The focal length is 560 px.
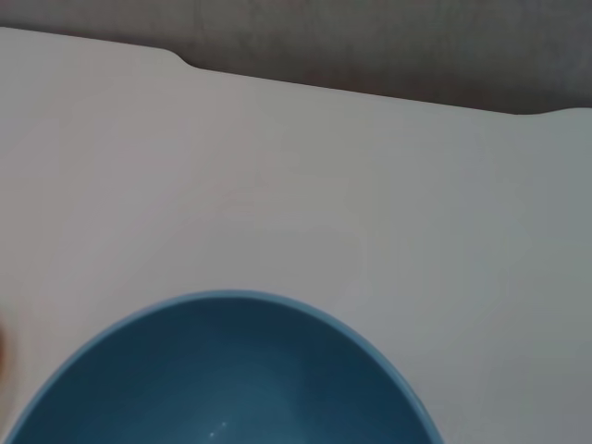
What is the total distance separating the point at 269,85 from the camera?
0.521 meters

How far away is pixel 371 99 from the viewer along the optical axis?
49.5cm

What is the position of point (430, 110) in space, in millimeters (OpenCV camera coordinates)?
(108, -95, 475)

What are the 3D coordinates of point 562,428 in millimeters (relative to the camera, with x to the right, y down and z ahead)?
(137, 109, 298)

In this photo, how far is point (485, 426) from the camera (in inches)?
11.95

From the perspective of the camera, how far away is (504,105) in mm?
500

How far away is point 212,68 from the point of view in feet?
1.944

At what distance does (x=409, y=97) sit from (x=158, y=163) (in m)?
0.239

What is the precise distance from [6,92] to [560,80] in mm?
492

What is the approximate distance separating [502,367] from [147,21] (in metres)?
0.475

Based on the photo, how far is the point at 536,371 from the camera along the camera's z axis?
320 millimetres

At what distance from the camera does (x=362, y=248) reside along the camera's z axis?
38.4 cm

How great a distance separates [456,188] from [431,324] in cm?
11.8

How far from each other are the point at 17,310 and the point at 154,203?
117mm

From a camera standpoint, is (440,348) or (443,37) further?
(443,37)

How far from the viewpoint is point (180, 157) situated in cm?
45.9

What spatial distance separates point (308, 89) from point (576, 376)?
0.322m

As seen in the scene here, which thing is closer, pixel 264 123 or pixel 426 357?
pixel 426 357

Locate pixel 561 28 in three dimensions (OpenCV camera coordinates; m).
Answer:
(0.194, -0.146, 0.423)

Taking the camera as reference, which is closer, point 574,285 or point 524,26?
point 574,285

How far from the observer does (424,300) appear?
1.166 feet
